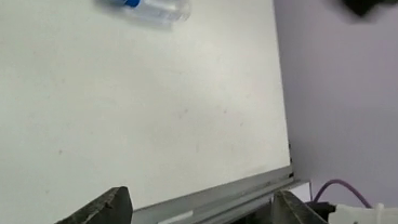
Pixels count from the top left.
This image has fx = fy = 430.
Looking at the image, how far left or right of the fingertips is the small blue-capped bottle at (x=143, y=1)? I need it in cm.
7.5cm to the left
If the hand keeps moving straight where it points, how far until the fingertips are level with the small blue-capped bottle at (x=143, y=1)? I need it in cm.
about 33.7cm
